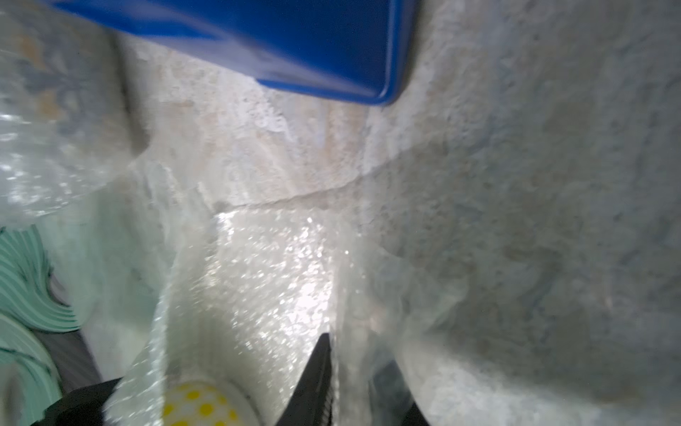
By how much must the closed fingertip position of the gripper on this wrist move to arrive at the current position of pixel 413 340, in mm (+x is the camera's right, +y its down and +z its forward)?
(28, -1, 3)

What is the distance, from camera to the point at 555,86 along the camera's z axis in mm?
63

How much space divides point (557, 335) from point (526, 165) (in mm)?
52

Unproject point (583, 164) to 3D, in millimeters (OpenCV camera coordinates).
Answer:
(64, -12, 64)

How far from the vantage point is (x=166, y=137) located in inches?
6.18

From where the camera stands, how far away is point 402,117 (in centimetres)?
8.4

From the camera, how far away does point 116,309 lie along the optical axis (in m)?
0.302

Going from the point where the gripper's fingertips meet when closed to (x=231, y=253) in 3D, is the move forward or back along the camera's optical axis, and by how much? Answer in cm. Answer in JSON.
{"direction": "forward", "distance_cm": 5.0}

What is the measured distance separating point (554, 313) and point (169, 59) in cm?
21.2

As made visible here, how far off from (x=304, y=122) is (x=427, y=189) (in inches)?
2.27

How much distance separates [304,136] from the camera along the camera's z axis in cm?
10.5

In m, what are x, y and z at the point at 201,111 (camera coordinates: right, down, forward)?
(-0.081, -0.052, 0.134)

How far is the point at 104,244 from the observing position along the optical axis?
0.879 feet

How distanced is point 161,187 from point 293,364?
0.149m

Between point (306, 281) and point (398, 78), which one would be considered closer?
point (398, 78)

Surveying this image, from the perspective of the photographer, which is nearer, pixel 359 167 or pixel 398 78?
pixel 398 78

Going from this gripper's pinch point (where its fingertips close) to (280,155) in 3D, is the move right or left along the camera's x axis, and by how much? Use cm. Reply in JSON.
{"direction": "left", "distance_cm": 3.1}

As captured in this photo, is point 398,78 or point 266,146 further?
point 266,146

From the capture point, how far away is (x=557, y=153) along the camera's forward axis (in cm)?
6.6

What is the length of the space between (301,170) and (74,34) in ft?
0.512

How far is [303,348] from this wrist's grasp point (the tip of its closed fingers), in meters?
0.045

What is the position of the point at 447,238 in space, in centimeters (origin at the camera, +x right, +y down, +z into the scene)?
(3.7, 0.9, 8.5)

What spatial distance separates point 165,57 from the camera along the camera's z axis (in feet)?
0.459

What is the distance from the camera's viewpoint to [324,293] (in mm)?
115

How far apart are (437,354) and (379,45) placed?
0.340ft

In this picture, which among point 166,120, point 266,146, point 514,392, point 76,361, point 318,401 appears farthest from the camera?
point 76,361

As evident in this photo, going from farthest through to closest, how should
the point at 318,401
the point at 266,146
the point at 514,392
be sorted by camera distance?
the point at 266,146, the point at 514,392, the point at 318,401
